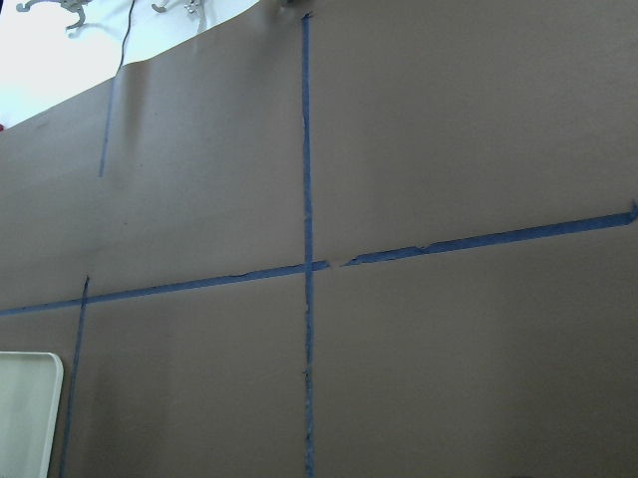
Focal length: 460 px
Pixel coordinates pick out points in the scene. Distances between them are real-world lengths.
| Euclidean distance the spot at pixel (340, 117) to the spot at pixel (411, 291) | 22 cm |
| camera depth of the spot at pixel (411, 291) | 45 cm |
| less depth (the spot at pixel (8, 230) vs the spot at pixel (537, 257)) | the spot at pixel (537, 257) |
